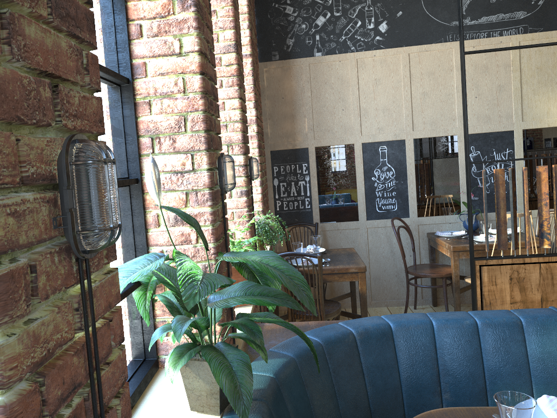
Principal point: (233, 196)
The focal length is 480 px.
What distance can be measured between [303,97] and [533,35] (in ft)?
7.11

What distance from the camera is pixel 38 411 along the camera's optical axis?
19.9 inches

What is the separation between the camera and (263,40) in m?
4.77

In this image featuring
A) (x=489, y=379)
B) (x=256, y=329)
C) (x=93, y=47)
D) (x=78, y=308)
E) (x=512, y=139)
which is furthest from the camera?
(x=512, y=139)

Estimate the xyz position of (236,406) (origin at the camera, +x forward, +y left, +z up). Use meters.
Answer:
(1.18, -0.01, -0.52)

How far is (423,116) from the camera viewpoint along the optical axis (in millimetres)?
4617

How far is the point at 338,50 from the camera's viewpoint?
15.4ft

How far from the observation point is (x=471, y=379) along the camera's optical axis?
190 centimetres

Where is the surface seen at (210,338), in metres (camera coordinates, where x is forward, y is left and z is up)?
(1.34, 0.06, -0.40)

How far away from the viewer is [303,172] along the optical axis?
4798 millimetres

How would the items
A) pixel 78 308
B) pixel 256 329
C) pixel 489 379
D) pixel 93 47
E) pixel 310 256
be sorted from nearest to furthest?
pixel 78 308
pixel 93 47
pixel 256 329
pixel 489 379
pixel 310 256

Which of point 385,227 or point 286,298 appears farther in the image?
point 385,227

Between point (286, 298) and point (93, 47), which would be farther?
point (286, 298)

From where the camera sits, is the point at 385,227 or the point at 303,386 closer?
the point at 303,386

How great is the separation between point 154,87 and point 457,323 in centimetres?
151

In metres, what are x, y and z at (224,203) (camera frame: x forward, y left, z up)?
(1.91, 0.03, -0.03)

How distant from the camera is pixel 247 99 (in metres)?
4.03

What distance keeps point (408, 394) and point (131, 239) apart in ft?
4.14

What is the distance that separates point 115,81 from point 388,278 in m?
3.92

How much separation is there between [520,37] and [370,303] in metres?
2.87

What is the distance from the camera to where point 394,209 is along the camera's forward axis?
15.5 ft

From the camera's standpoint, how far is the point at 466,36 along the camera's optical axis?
14.9 feet

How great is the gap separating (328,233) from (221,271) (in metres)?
3.26
